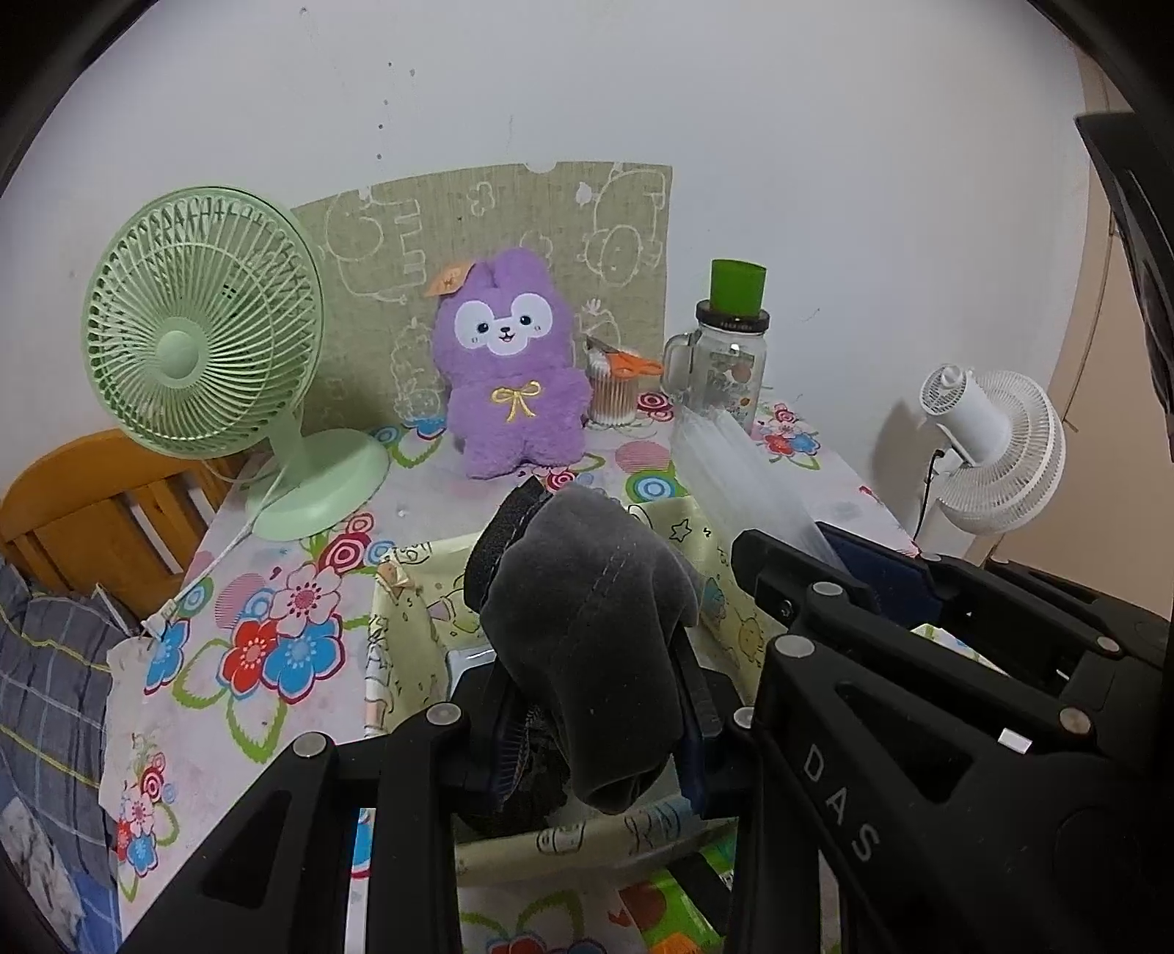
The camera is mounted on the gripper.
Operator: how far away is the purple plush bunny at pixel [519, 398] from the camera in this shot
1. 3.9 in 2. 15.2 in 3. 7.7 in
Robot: 2
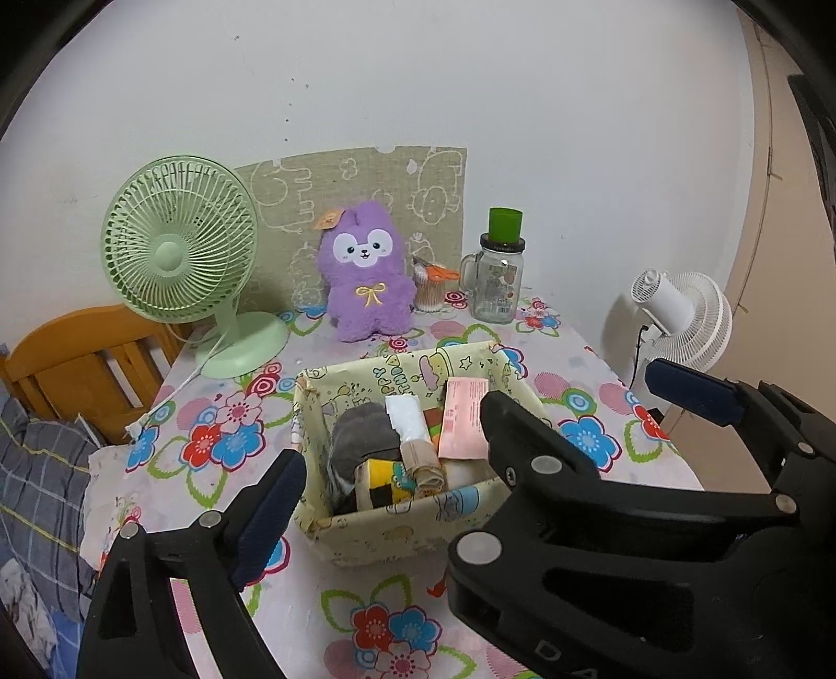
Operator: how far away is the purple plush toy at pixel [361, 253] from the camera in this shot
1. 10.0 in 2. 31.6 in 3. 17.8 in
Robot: 3
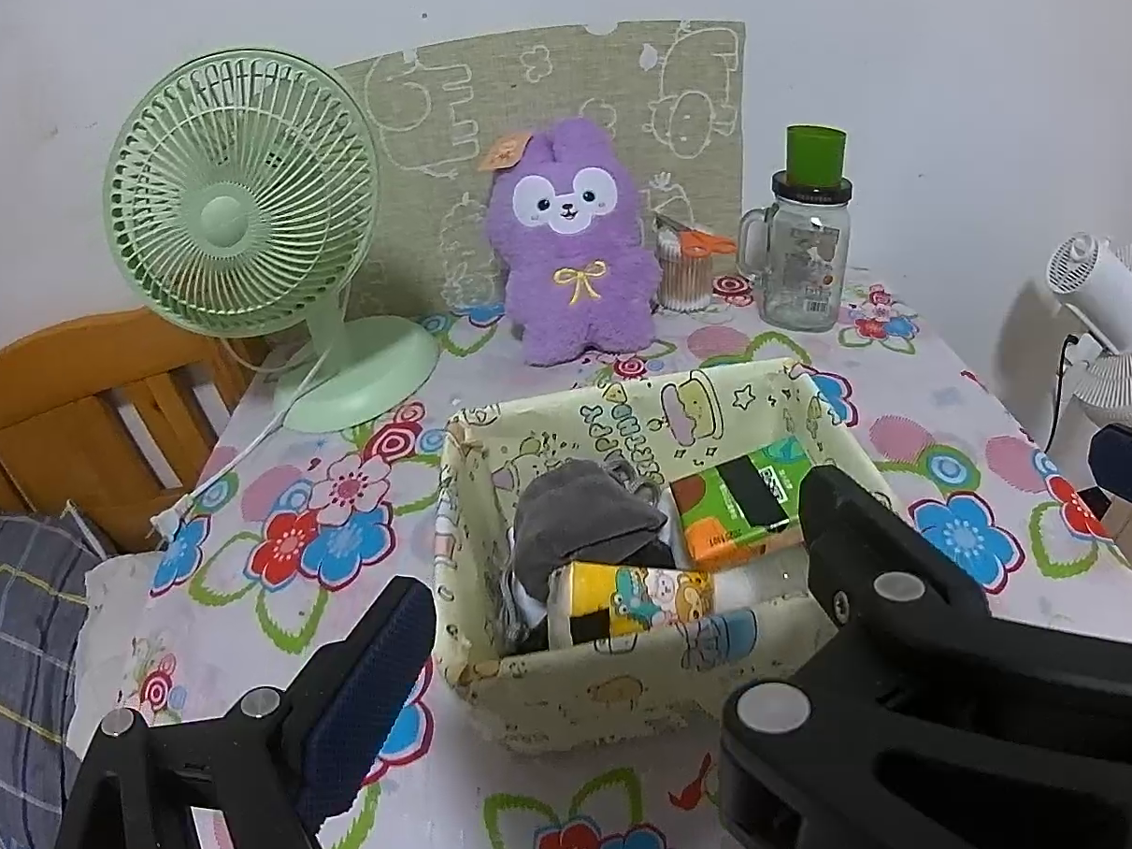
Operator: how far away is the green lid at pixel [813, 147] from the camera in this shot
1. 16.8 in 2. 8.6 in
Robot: 1
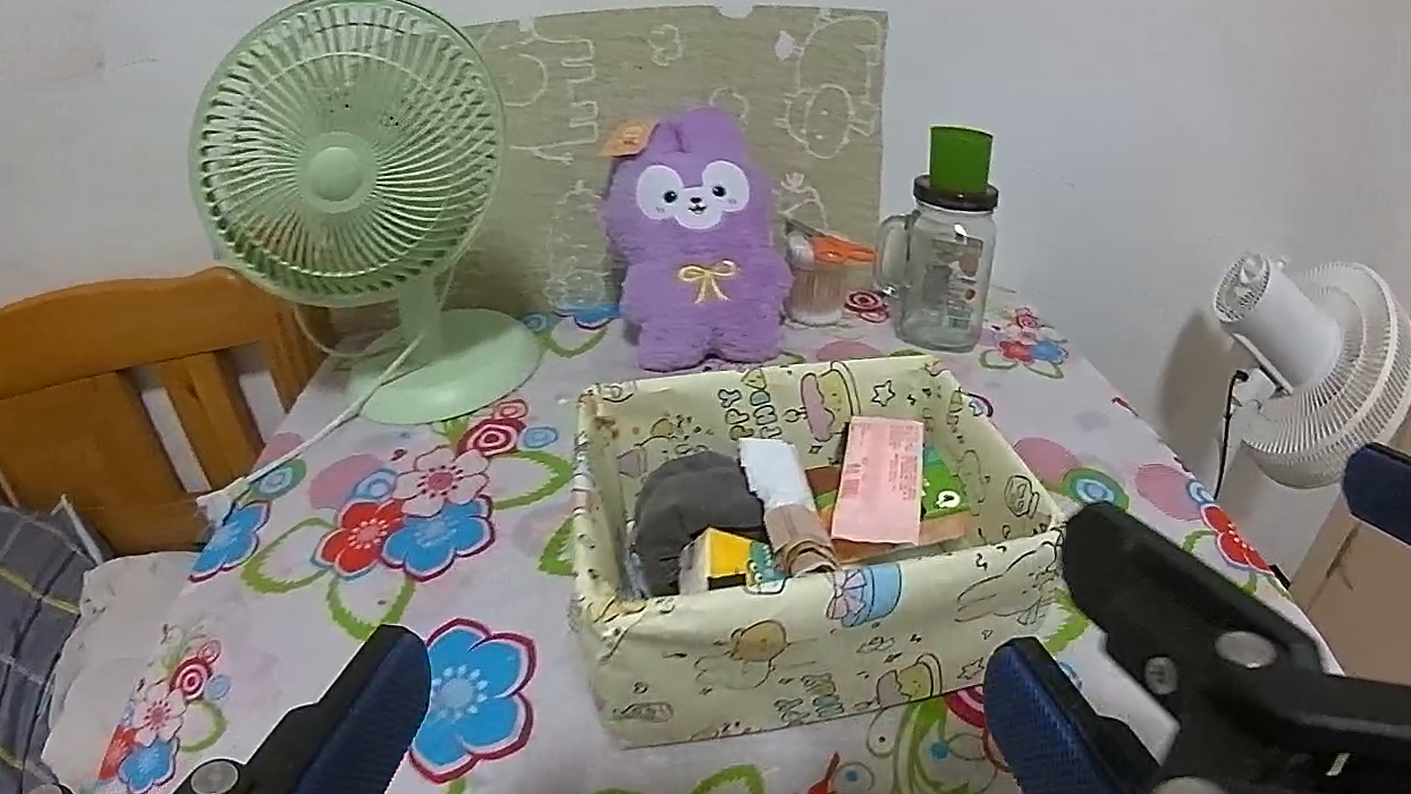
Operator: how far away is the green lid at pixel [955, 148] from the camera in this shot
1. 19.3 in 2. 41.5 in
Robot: 1
